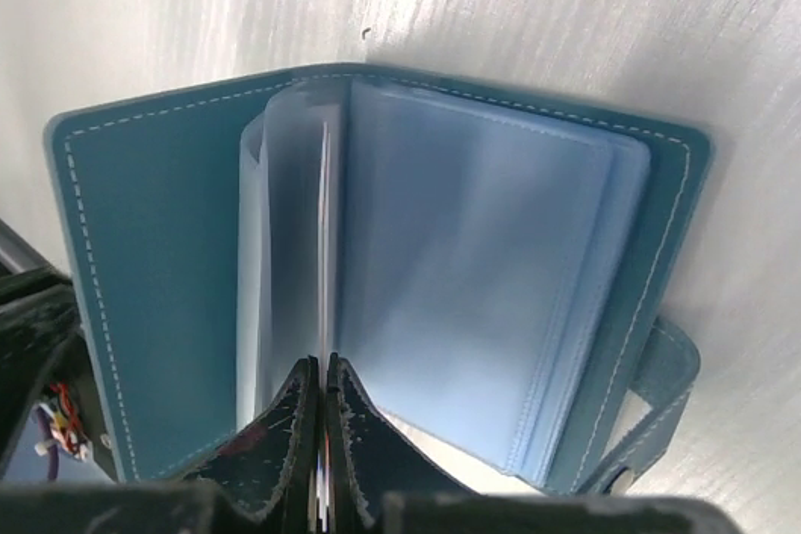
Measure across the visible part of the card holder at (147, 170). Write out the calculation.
Actual span ≈ 12.0 cm
Edges: (75, 266), (663, 285)
Apparent span = √((663 - 75)² + (285 - 266)²) = 588 px
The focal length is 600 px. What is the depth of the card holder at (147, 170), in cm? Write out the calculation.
Depth = focal length × actual span / apparent span = 600 × 12.0 / 588 = 12.2 cm
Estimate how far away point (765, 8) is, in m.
0.097
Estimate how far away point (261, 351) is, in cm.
14.7
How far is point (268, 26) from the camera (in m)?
0.161
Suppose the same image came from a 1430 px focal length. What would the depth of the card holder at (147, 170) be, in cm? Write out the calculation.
Depth = focal length × actual span / apparent span = 1430 × 12.0 / 588 = 29.2 cm
